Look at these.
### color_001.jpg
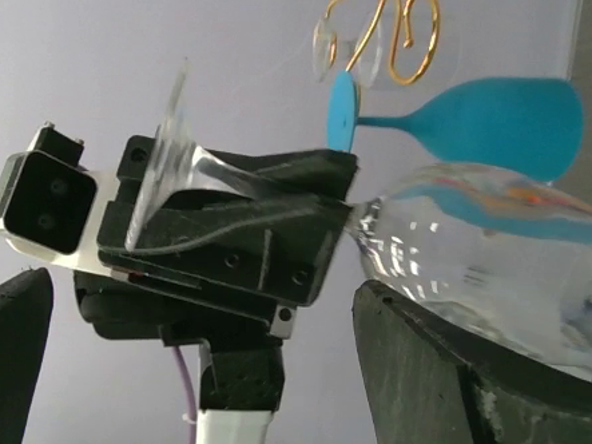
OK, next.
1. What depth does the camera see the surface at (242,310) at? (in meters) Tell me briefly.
Approximately 0.266 meters.
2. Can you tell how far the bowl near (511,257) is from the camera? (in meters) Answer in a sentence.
The camera is 0.208 meters from the bowl near (511,257).
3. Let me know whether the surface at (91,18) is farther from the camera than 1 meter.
No
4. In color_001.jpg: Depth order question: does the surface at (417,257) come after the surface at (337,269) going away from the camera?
No
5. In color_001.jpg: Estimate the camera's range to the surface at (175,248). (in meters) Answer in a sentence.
It's 0.231 meters away.
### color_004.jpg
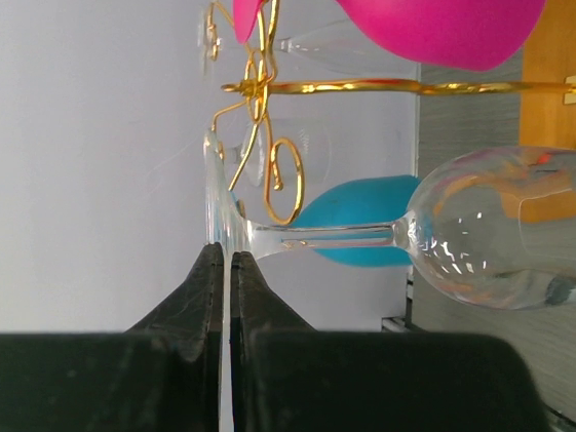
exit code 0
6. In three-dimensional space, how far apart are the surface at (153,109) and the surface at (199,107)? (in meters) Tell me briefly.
~0.068 meters
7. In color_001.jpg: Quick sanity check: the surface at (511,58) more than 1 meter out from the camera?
No
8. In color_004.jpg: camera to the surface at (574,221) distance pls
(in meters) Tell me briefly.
Depth: 0.170 meters.
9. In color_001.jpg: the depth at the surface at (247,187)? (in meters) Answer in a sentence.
I'd say 0.220 meters.
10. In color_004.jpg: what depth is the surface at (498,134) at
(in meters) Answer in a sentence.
I'd estimate 0.543 meters.
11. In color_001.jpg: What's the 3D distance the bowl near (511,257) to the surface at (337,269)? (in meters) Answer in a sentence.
It's about 0.595 meters.
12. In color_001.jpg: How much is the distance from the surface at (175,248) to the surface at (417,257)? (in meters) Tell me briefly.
Around 0.093 meters, point to point.
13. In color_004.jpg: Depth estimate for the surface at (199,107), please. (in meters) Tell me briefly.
0.650 meters or so.
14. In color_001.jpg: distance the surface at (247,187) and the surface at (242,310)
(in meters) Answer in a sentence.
My estimate is 0.071 meters.
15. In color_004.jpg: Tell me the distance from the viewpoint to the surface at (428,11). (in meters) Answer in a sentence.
It's roughly 0.257 meters from the lens.
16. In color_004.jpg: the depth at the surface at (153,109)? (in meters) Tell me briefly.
Maybe 0.627 meters.
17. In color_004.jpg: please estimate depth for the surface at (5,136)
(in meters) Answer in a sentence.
I'd estimate 0.563 meters.
